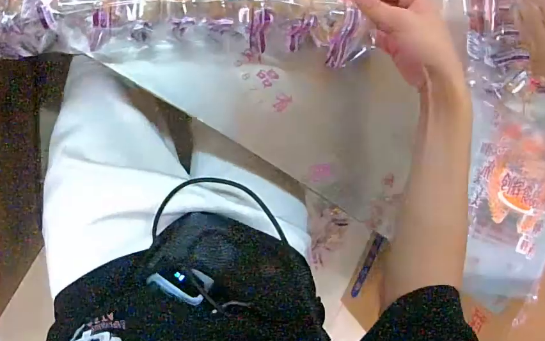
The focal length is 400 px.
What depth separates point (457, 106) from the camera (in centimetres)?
32.2

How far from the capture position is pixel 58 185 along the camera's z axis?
17.20 inches

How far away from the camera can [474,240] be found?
0.534 meters

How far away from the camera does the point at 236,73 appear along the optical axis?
38.7 centimetres

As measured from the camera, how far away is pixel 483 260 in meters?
0.555

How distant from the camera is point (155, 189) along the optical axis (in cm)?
45.7

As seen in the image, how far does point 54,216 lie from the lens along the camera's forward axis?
43.2 centimetres

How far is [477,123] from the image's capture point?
1.611 feet

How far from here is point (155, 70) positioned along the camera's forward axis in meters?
0.366
